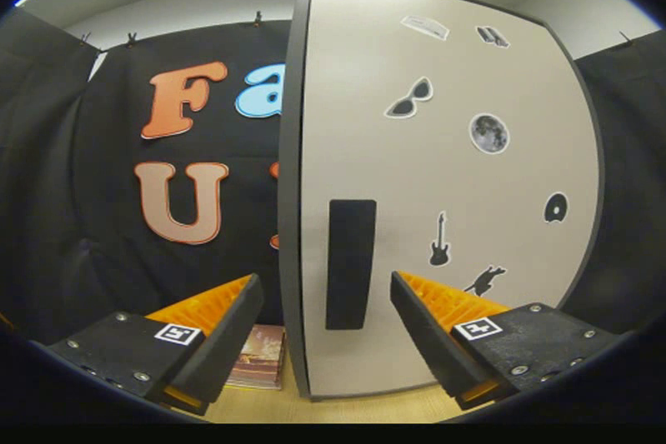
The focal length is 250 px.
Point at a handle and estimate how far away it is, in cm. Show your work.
Location: (350, 262)
Opposite edges: (327, 263), (372, 265)
Apparent span = sqrt((372 - 327)^2 + (265 - 263)^2) = 45 px
True span ≈ 3.6 cm
Depth = focal length * true span / apparent span = 250 * 3.6 / 45 = 20.0 cm
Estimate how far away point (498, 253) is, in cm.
21.0
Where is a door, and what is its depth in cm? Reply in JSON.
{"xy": [444, 186], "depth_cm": 20.9}
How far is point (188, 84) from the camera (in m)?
0.631
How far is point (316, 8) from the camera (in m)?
0.200
